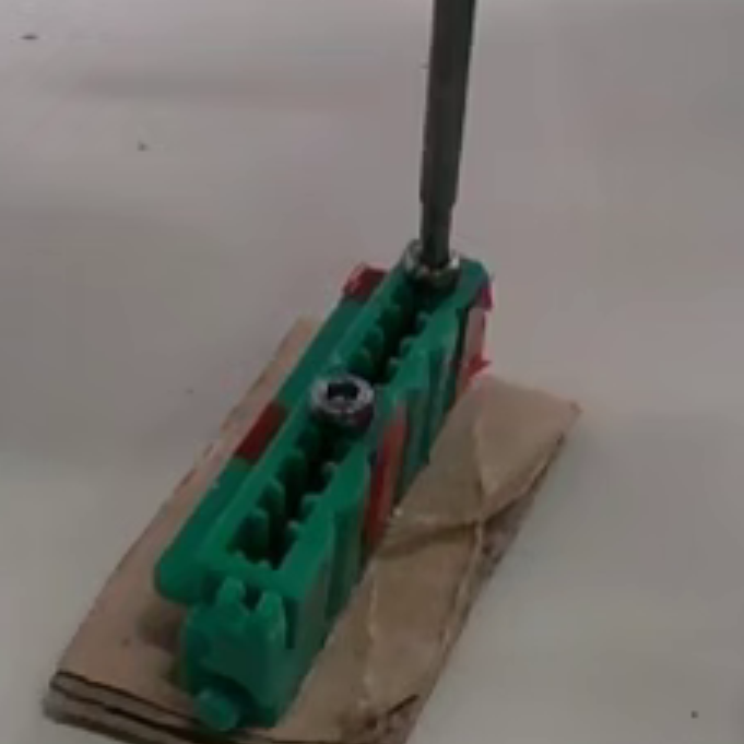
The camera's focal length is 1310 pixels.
Q: Planning a pinch grasp: is the green screw block narrower than the 30 mm finger gap? Write 1 for yes and 0 for no.
A: 1
Q: For this image, determine the depth of the green screw block. (Unit: millimetres)
A: 99 mm
